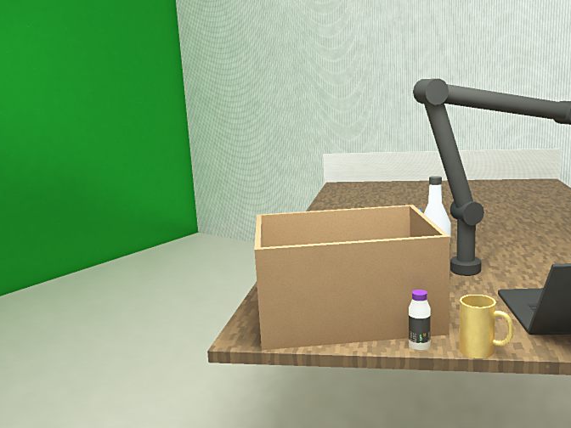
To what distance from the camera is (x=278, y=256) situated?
112.9cm

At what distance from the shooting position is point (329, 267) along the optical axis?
3.734 ft

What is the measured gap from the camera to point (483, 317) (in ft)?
3.467

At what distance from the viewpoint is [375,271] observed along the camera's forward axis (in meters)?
1.144

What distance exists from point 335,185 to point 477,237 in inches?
44.42

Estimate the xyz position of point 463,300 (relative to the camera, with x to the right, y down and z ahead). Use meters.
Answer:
(0.358, 0.174, 1.108)

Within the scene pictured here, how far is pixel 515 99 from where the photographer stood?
144.7 cm

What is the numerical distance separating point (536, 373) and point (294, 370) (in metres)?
1.774

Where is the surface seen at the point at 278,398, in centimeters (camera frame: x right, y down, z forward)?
(-3.1, 81.9, 249.0)

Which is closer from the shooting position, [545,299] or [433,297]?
[545,299]

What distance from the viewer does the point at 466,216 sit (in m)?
1.475

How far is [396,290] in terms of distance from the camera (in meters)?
1.155

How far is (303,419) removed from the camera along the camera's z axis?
7.614 ft

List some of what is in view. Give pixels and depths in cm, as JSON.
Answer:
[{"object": "bottle", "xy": [419, 321], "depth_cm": 111.4}, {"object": "mug", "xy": [480, 326], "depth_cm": 106.2}]

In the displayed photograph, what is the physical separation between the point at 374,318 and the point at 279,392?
1.503 meters

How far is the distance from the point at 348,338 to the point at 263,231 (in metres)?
0.374
